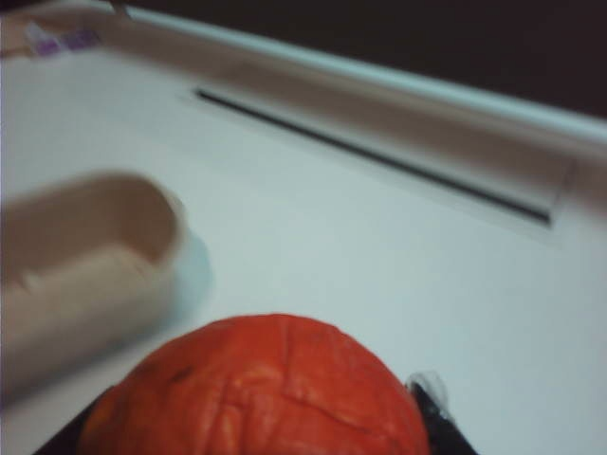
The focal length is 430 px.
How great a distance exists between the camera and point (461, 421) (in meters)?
0.204

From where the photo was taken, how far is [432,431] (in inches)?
3.26

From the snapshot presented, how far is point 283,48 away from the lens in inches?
21.64

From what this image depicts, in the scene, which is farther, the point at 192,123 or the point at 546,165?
the point at 192,123

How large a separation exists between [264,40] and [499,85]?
298mm

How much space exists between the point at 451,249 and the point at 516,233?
0.050 m

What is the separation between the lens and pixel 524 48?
37.1 cm

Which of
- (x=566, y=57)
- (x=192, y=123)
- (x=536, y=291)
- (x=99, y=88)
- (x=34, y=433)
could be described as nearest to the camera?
(x=34, y=433)

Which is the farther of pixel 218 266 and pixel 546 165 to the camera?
pixel 546 165

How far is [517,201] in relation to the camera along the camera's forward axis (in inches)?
12.82

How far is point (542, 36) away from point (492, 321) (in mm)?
254

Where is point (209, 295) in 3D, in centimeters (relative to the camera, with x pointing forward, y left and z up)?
(26.5, 6.1, -4.3)

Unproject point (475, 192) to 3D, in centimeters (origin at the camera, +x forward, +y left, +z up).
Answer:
(33.5, -12.9, 2.6)

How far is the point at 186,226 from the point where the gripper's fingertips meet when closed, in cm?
15.8

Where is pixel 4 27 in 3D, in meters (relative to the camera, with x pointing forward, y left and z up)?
(0.674, 0.480, 0.314)

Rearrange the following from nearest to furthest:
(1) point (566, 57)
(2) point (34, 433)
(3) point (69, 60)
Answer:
1. (2) point (34, 433)
2. (1) point (566, 57)
3. (3) point (69, 60)

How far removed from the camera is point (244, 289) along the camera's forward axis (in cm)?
26.8

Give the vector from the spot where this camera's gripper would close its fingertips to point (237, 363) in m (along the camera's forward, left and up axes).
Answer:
(-0.022, 0.003, 0.014)

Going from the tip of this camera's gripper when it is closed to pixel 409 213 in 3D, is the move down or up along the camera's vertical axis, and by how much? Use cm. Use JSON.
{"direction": "up", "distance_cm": 4.6}

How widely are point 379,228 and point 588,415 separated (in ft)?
0.518

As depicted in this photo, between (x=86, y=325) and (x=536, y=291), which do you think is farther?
(x=536, y=291)

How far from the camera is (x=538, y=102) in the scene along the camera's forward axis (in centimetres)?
39.7

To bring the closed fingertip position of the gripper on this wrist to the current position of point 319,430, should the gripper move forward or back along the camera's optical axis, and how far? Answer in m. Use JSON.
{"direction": "back", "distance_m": 0.029}

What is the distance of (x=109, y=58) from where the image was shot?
1.881 feet

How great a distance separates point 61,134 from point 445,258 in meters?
0.374

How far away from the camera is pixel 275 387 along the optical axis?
0.233 feet

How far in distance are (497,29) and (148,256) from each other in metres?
0.341
